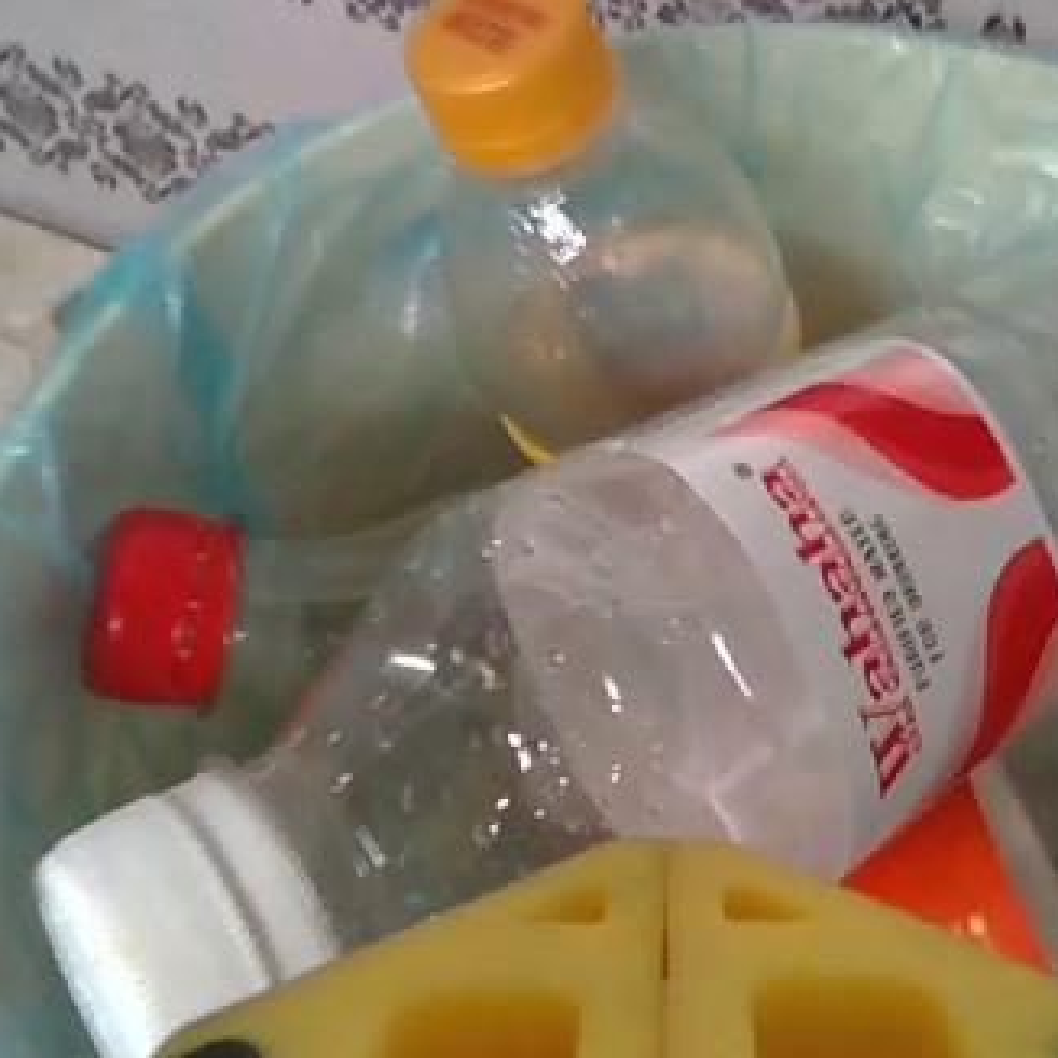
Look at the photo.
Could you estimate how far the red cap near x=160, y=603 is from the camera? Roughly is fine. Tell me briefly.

Around 185 millimeters.

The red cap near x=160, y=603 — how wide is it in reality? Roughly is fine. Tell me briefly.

Approximately 19 millimeters.

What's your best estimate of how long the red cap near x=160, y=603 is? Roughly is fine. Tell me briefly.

I'd say 28 millimeters.

